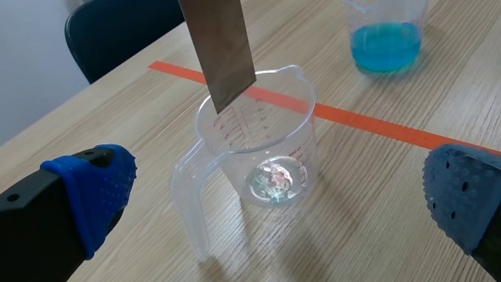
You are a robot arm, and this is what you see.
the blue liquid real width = 7.3 cm
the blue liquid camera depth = 38.5 cm
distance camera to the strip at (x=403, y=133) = 33.5 cm
